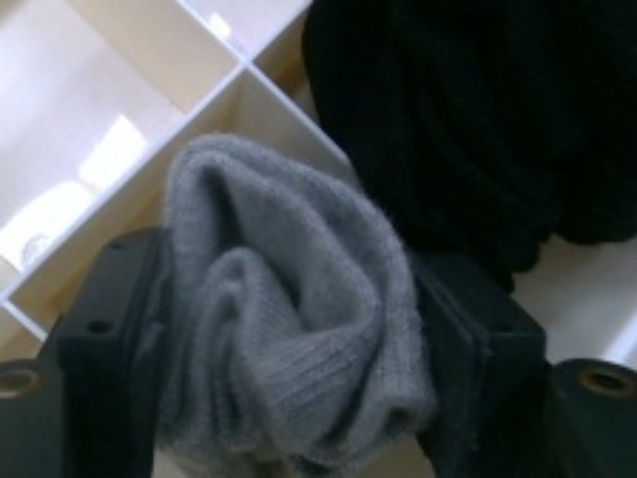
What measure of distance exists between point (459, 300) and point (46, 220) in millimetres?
102

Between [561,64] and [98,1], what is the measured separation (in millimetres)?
96

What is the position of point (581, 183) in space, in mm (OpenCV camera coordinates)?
(35, -8, 90)

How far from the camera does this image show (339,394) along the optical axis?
7.4 cm

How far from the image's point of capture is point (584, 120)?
84 millimetres

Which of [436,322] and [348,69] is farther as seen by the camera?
[348,69]

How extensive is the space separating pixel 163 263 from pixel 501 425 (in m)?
0.047

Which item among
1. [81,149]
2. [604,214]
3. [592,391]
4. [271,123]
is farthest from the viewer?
[81,149]

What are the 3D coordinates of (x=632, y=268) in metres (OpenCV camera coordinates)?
(0.045, 0.004, 0.098)

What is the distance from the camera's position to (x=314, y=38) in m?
0.112

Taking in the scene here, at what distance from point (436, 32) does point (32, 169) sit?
0.098m

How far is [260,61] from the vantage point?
0.364 ft

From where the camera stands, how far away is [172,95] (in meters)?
0.145

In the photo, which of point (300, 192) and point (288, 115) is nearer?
point (300, 192)

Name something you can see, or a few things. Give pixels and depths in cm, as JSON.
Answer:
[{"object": "rolled black sock", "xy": [524, 69], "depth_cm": 8.3}, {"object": "rolled grey sock", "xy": [282, 311], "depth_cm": 8.0}]

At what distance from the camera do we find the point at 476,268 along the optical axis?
8.6cm

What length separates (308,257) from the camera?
0.264 feet

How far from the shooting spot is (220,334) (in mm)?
80
